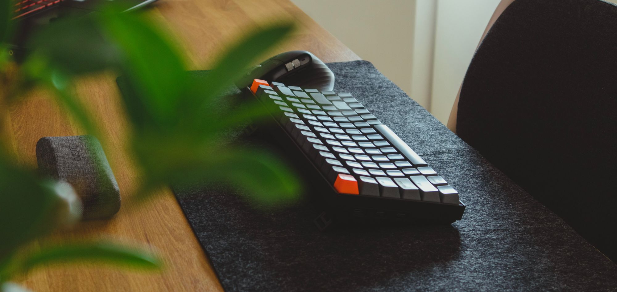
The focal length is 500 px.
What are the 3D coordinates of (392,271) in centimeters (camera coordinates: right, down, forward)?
(7, 11, 43)

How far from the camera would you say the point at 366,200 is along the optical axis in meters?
0.46

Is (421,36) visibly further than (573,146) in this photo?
Yes

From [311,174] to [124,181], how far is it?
20 centimetres

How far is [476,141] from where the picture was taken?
835 millimetres

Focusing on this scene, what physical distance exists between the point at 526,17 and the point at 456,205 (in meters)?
0.44

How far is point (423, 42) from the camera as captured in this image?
212cm

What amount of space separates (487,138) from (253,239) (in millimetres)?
500

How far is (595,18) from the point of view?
0.67 meters

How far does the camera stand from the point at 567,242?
491mm

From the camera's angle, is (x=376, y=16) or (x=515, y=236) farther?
(x=376, y=16)

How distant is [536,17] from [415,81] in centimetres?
142

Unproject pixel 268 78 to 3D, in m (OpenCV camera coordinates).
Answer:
(-0.06, -0.10, 0.73)

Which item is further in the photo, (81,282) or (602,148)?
(602,148)

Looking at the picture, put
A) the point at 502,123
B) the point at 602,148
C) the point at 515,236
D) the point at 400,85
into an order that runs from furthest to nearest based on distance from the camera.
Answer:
1. the point at 400,85
2. the point at 502,123
3. the point at 602,148
4. the point at 515,236

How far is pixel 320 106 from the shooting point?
0.64 m

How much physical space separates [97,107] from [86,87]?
14.7 inches

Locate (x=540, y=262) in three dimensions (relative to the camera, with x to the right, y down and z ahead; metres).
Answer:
(0.21, 0.11, 0.46)

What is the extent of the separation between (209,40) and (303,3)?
108cm

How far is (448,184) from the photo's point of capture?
51 cm

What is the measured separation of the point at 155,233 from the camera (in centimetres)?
47

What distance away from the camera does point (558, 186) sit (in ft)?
2.26

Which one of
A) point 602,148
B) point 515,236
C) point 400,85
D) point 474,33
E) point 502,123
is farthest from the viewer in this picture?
point 400,85
